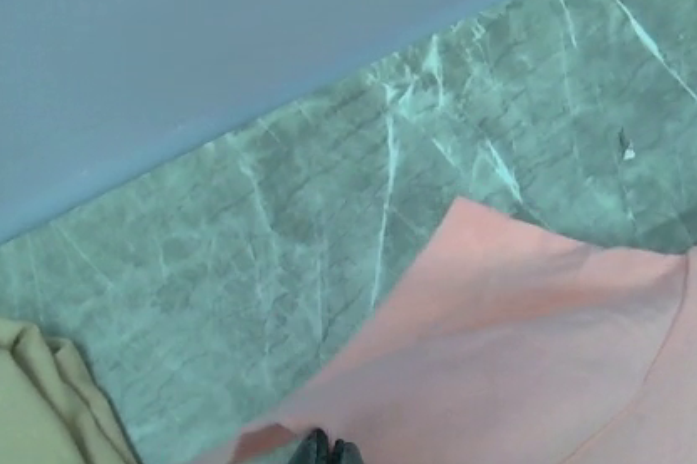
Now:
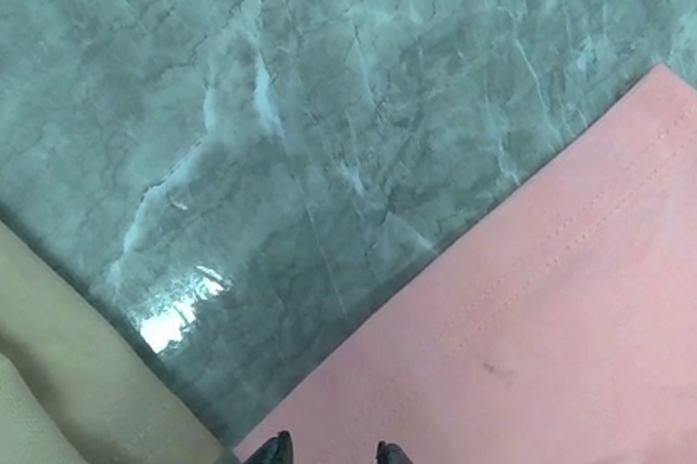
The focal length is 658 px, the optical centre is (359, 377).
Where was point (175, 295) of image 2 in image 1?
out of view
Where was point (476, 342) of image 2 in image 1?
out of view
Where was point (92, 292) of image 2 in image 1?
out of view
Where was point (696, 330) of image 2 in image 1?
out of view
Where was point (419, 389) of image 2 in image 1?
out of view
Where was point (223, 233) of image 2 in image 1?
out of view
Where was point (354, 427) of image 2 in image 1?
out of view
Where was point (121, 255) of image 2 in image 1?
out of view
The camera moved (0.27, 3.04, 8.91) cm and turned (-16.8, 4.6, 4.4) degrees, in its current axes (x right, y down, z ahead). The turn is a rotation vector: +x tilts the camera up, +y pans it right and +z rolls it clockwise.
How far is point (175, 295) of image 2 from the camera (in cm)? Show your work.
Same point in image 1: out of view, so can't triangulate
Depth: about 19.2 cm
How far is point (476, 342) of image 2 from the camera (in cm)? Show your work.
Same point in image 1: out of view, so can't triangulate
Depth: about 20.4 cm
